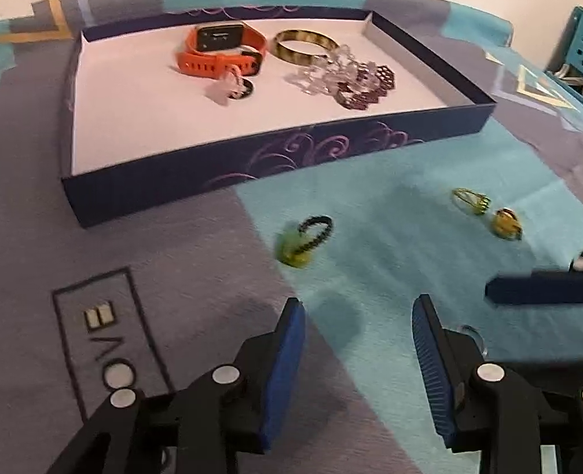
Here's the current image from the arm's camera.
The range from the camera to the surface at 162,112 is 20.9 centimeters.
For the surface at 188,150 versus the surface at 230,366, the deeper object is the surface at 188,150.
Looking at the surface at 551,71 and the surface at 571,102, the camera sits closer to the surface at 571,102.
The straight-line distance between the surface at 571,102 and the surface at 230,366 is 55.8 centimeters.
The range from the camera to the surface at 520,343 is 14.5 centimeters.
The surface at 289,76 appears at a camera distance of 25.6 centimeters.
